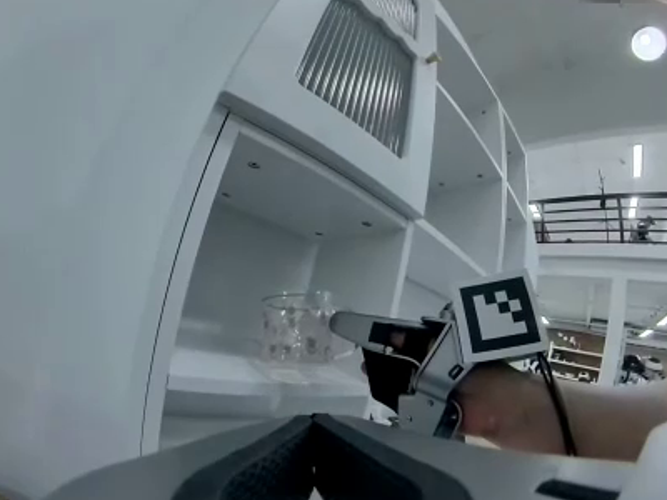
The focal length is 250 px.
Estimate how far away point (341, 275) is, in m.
0.445
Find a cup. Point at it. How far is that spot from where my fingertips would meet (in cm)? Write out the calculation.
Where the fingertips would meet: pixel (322, 401), depth ≈ 11.0 cm
Cup: pixel (294, 327), depth ≈ 27.6 cm
Forward = object depth - fingertip depth = 27.6 - 11.0 = 16.6 cm
Right of the fingertips ≈ -2.0 cm
Down from the fingertips ≈ -0.7 cm
Straight-line distance = √(forward² + right² + down²) = √(16.6² + (-2.0)² + (-0.7)²) = 16.7 cm
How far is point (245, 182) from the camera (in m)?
0.321
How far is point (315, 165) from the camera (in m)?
0.258
